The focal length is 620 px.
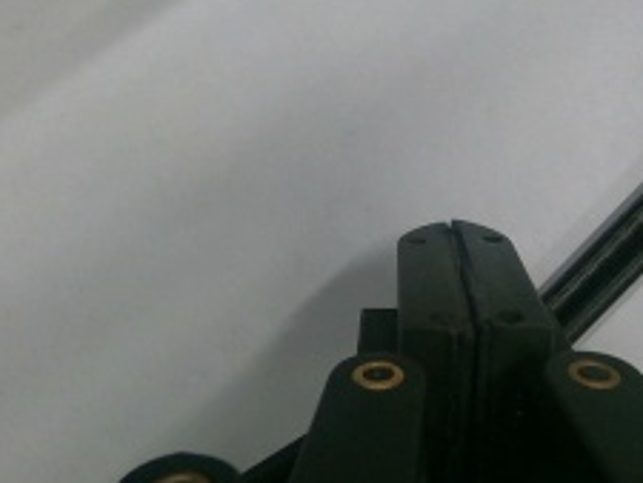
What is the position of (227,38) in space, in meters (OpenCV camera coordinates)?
(-0.020, -0.044, 0.136)

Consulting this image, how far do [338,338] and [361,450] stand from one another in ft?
0.18

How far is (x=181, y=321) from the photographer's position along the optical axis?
0.12 metres

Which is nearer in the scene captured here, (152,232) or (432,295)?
(432,295)

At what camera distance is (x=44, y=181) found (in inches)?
5.07

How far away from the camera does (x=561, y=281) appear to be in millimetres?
112

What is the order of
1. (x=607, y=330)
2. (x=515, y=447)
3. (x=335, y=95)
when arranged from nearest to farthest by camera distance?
(x=515, y=447) < (x=607, y=330) < (x=335, y=95)

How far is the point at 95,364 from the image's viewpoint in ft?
0.38

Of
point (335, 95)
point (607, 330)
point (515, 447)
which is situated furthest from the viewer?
point (335, 95)

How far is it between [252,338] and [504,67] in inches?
2.97

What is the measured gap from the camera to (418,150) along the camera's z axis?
123 mm

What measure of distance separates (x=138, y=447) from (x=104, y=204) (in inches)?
1.83

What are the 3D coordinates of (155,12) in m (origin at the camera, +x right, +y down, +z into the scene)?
(-0.036, -0.050, 0.139)

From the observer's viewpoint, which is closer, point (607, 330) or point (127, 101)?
point (607, 330)

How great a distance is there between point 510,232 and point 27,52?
10.8cm

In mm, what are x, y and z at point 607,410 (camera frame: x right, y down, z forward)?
(28, 17, 58)

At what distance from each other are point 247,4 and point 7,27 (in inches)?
2.05

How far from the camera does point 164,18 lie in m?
0.14

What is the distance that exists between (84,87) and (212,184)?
3.6 cm

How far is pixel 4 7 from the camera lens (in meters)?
0.14

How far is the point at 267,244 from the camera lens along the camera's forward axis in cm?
12.0

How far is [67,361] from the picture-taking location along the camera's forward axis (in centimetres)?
11.7
